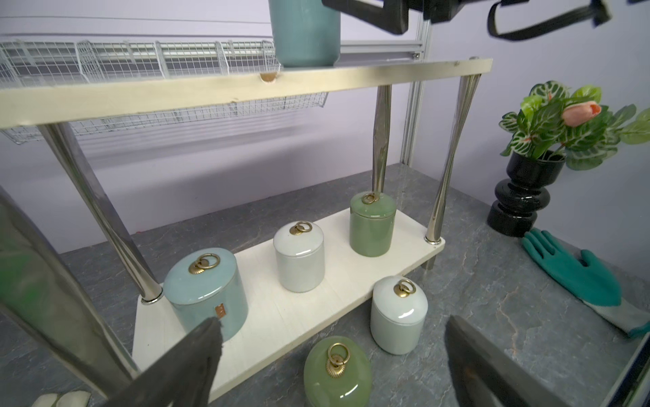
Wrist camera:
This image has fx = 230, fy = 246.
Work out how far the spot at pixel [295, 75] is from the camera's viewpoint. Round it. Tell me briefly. Looks like 7 inches.
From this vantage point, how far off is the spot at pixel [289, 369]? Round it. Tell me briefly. I'd estimate 13 inches.
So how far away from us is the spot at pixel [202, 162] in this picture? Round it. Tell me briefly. Around 25 inches.
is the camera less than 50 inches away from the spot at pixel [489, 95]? yes
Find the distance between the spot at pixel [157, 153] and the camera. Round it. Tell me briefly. 22 inches or so.
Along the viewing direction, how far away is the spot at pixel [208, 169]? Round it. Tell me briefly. The camera is 25 inches from the spot at pixel [208, 169].
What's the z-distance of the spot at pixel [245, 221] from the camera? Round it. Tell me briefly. About 25 inches.
